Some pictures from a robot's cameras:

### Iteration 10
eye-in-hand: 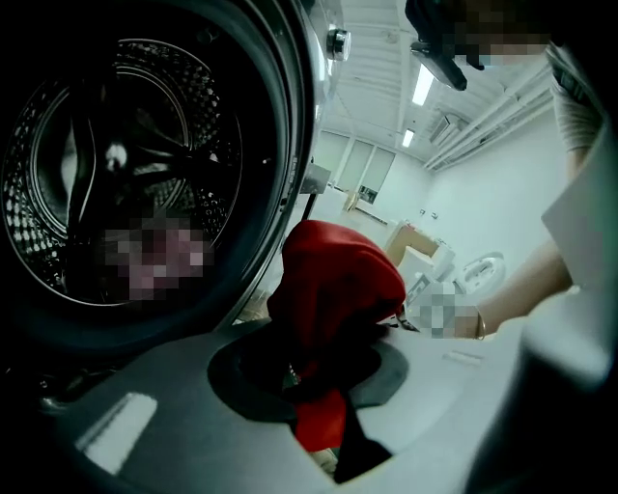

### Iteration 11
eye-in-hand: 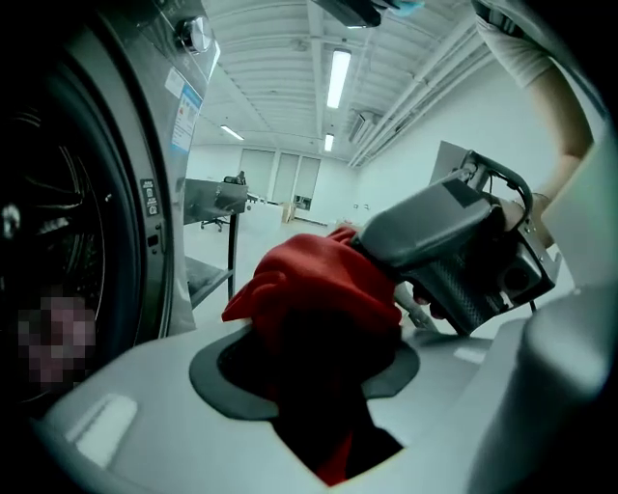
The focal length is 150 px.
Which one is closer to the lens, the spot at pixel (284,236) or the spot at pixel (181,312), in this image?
the spot at pixel (181,312)
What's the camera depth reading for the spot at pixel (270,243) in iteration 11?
approx. 250.2 cm
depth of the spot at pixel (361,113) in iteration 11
approx. 213.5 cm
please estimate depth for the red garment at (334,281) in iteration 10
approx. 8.9 cm
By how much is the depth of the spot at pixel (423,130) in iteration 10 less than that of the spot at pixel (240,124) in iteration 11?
104.2 cm
